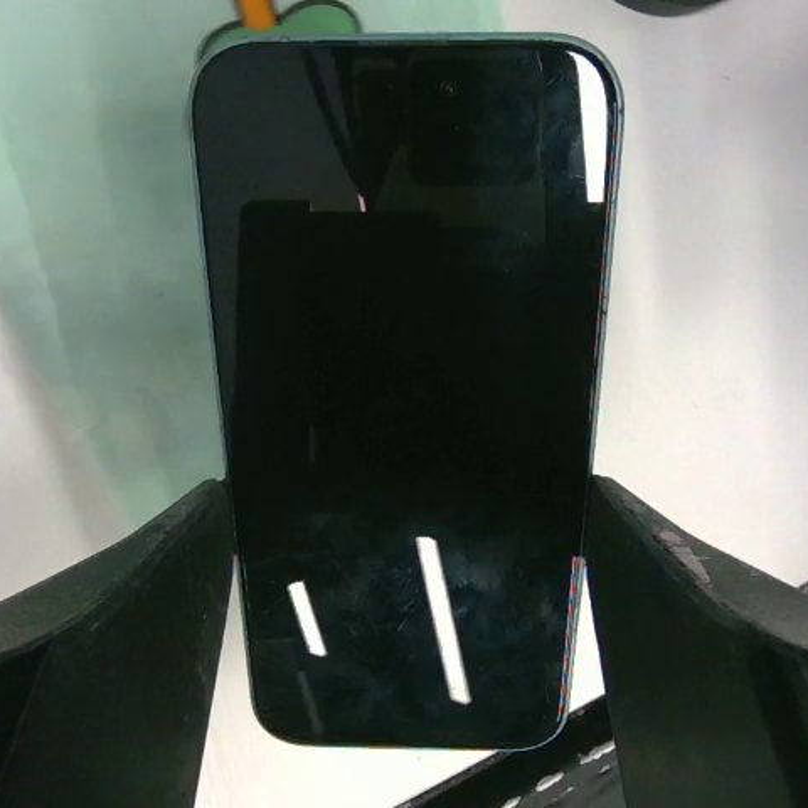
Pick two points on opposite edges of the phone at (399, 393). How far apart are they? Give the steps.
True size ≈ 6.8 cm
Edge pixels: (219, 393), (596, 393)
Size in pixels = 596 − 219 = 377 px
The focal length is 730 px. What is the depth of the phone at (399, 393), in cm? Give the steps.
Depth = focal length × true size / size in pixels = 730 × 6.8 / 377 = 13.2 cm
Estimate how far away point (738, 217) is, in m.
0.251
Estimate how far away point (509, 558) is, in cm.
14.1
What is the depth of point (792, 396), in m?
0.281
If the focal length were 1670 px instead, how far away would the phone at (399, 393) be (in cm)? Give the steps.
Depth = focal length × true size / size in pixels = 1670 × 6.8 / 377 = 30.1 cm
